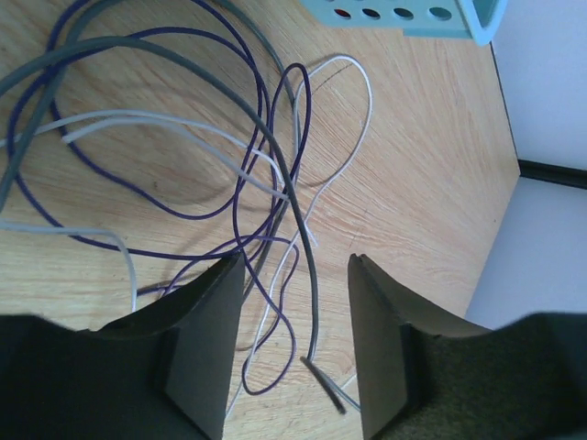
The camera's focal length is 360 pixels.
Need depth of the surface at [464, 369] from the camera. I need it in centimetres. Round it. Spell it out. Five centimetres.
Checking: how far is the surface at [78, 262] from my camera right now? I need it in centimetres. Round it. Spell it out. Thirteen centimetres.
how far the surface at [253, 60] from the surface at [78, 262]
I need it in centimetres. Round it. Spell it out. Eleven centimetres.
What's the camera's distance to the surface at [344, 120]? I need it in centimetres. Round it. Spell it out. Twenty-three centimetres.
